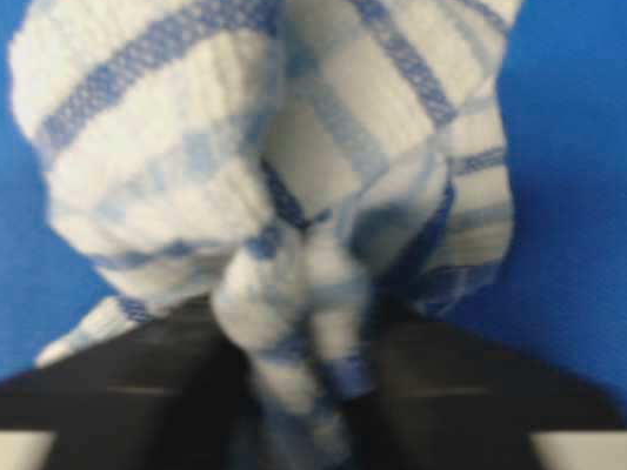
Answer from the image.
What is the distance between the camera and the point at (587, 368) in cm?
17 centimetres

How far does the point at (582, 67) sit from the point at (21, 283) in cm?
13 centimetres

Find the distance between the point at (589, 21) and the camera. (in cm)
17 centimetres

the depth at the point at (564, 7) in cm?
18 centimetres

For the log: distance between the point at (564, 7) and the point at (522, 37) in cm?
1 centimetre

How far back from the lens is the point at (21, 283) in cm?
17 centimetres

